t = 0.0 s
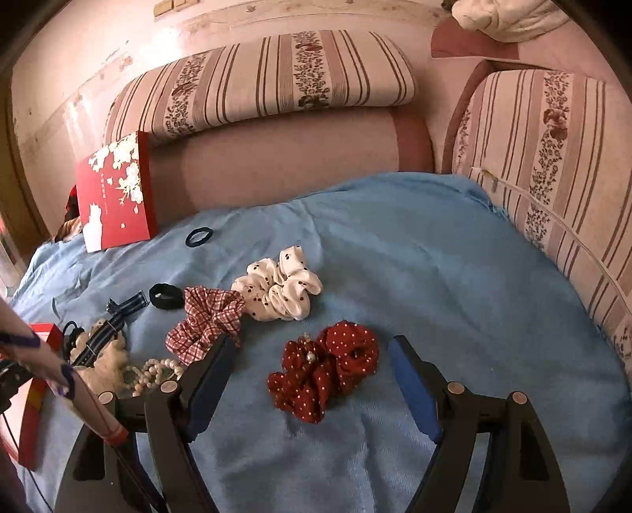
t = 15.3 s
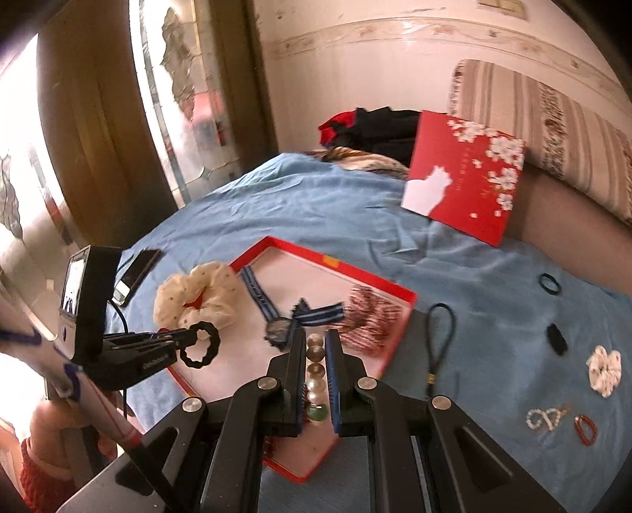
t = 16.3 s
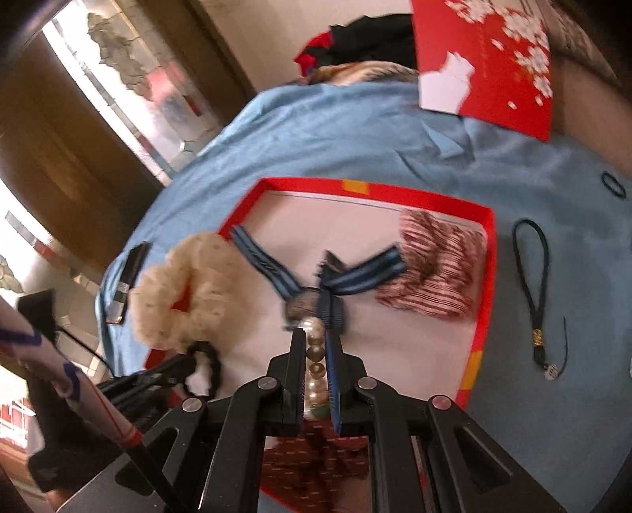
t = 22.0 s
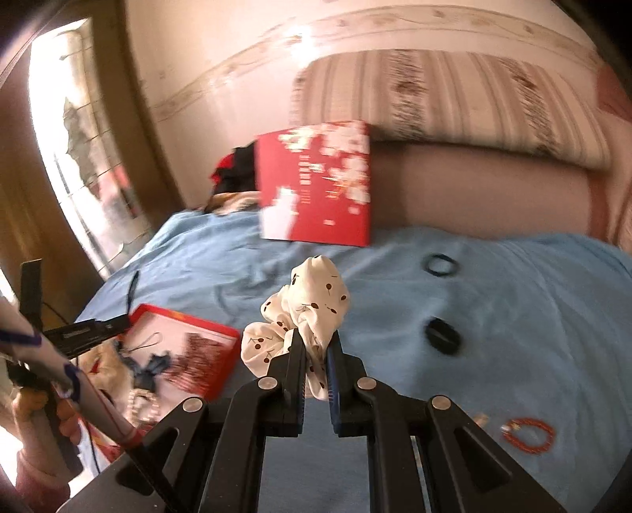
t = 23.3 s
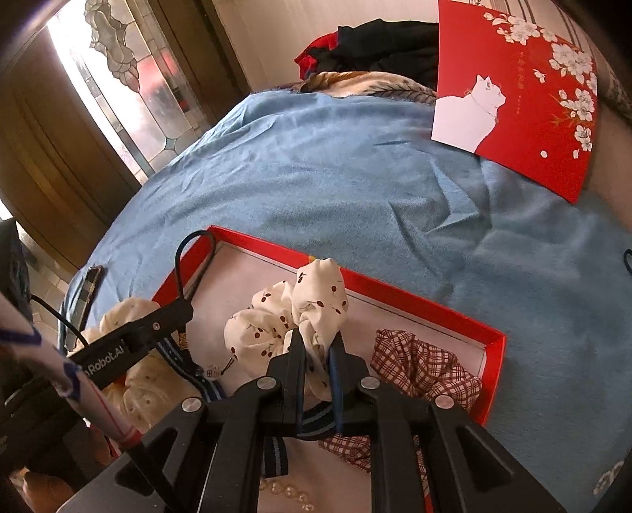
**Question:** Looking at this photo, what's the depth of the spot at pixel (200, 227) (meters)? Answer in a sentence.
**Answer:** From the lens, the spot at pixel (200, 227) is about 0.270 m away.

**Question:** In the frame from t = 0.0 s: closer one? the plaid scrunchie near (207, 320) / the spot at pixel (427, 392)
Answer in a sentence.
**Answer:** Of the plaid scrunchie near (207, 320) and the spot at pixel (427, 392), nearest the camera position is the spot at pixel (427, 392).

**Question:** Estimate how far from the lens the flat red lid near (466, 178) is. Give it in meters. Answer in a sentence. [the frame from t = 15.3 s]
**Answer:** Looking through the camera, the flat red lid near (466, 178) is about 0.382 m away.

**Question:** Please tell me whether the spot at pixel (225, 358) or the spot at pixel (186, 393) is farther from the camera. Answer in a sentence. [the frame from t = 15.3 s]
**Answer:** Comparing the spot at pixel (225, 358) with the spot at pixel (186, 393), the object at greater depth is the spot at pixel (225, 358).

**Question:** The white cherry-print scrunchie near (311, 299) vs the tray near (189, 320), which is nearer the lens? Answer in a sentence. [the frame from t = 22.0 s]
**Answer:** Of the white cherry-print scrunchie near (311, 299) and the tray near (189, 320), nearest the camera position is the white cherry-print scrunchie.

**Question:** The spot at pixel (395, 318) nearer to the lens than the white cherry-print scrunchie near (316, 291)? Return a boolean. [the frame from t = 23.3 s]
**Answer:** False

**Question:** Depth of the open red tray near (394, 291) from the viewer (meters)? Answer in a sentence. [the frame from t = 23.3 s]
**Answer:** The open red tray near (394, 291) has a depth from the camera of 0.146 m.

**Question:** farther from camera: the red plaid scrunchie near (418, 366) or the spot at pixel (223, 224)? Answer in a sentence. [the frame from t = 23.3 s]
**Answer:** Seen from the camera, of the red plaid scrunchie near (418, 366) and the spot at pixel (223, 224) the further one is the spot at pixel (223, 224).

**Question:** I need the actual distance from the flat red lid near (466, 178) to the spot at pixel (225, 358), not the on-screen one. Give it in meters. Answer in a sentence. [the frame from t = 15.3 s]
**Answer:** Taking depth into account, the flat red lid near (466, 178) and the spot at pixel (225, 358) are 0.516 m apart.

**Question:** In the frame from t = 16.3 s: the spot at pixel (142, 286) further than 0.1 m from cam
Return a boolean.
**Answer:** True

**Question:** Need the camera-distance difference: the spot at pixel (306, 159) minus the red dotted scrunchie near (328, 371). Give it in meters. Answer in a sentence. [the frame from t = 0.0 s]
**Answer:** The range offset of the spot at pixel (306, 159) beyond the red dotted scrunchie near (328, 371) is 0.287 m.

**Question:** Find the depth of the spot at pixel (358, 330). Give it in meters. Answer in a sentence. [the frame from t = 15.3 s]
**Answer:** The camera depth at the spot at pixel (358, 330) is 0.263 m.

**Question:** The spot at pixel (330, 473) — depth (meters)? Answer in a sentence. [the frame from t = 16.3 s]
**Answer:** Looking through the camera, the spot at pixel (330, 473) is about 0.104 m away.

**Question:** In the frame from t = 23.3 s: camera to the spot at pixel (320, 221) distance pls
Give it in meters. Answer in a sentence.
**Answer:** The estimated depth of the spot at pixel (320, 221) from the camera is 0.220 m.

